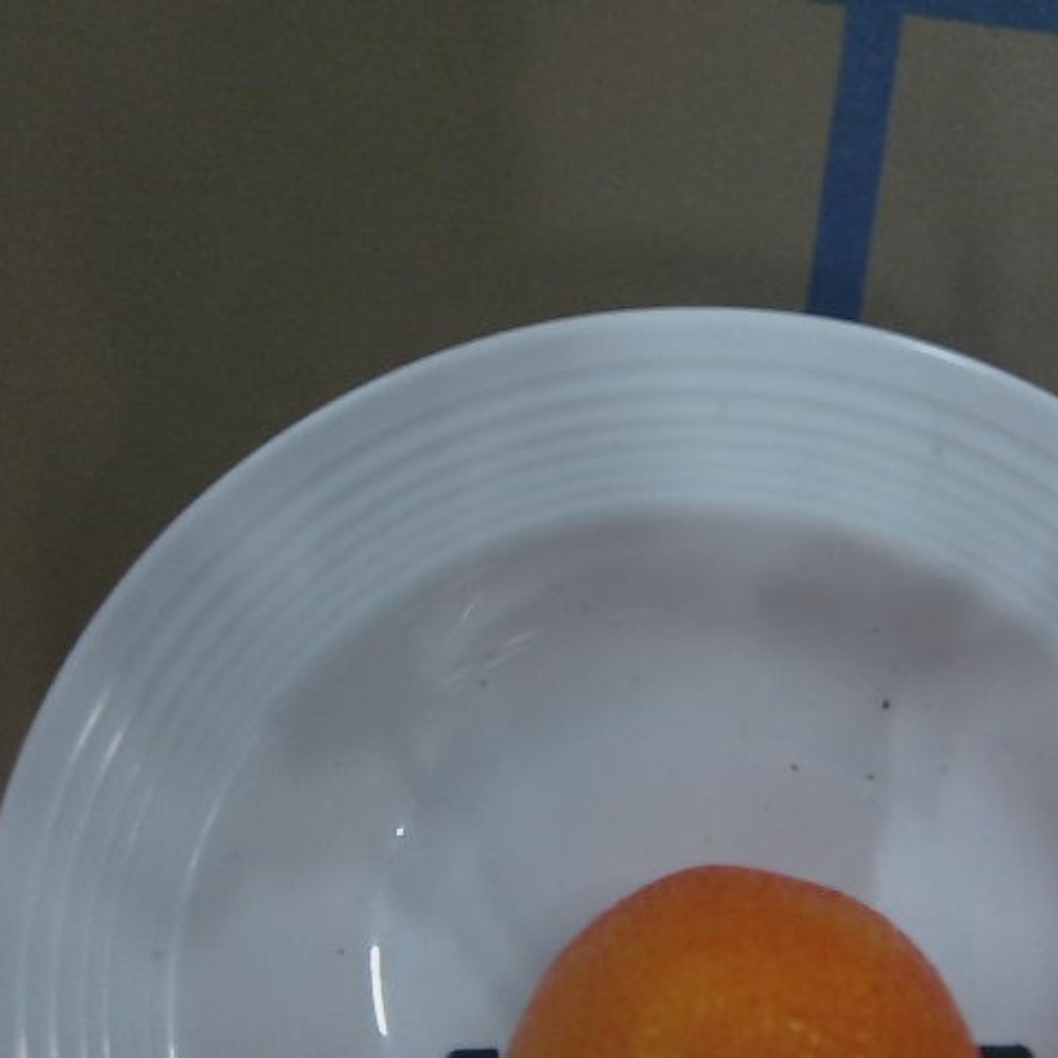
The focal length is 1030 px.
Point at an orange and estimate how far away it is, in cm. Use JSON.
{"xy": [721, 959], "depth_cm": 13.5}
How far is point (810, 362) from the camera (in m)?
0.146
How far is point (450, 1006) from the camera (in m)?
0.175
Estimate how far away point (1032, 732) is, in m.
0.161
